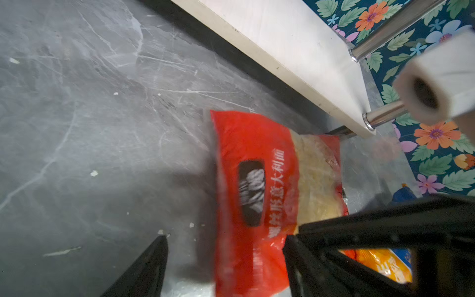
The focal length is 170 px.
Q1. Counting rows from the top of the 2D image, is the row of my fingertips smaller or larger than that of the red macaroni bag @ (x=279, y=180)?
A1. larger

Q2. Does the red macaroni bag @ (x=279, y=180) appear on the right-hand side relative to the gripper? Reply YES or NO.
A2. YES

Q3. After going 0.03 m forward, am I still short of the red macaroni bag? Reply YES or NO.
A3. YES

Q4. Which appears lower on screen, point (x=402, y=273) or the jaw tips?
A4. point (x=402, y=273)

